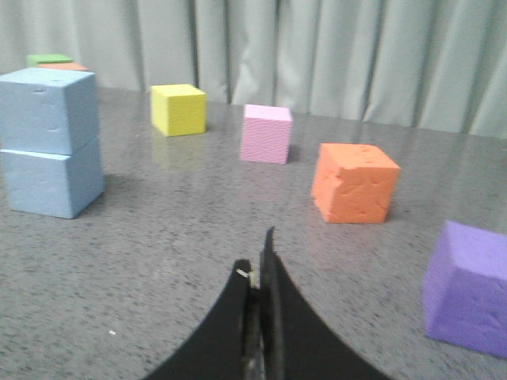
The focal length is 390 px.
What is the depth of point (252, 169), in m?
0.488
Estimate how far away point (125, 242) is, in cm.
32.7
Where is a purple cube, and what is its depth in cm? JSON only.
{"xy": [465, 279], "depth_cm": 23.6}
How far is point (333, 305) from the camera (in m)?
0.281
